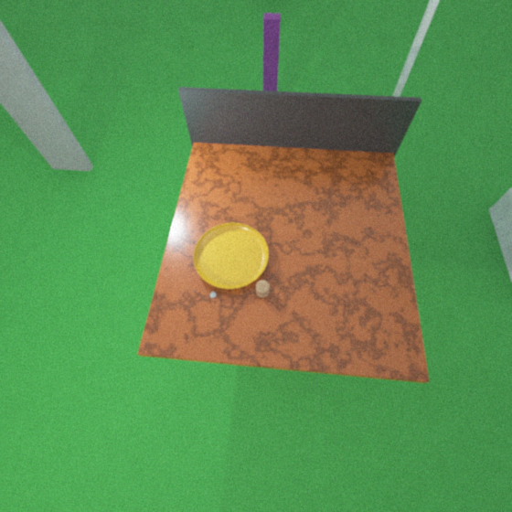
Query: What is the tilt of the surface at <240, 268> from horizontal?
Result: about 0 degrees
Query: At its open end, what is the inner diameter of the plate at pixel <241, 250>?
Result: about 0.236 metres
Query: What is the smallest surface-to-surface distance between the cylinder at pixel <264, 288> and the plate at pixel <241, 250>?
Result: about 0.015 metres
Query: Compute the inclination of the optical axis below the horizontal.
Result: about 61 degrees
